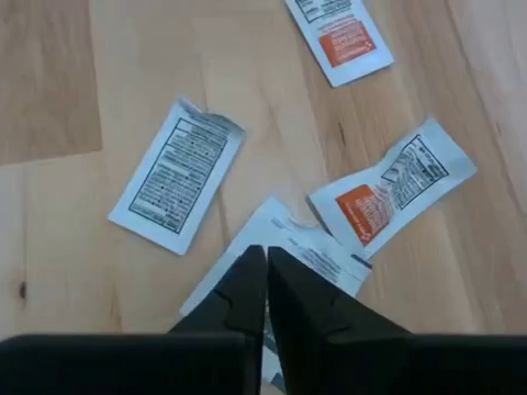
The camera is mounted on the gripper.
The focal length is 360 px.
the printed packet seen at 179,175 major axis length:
0.056 metres
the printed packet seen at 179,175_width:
0.032 metres
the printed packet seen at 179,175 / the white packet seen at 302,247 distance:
0.055 metres
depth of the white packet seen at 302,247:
0.137 metres
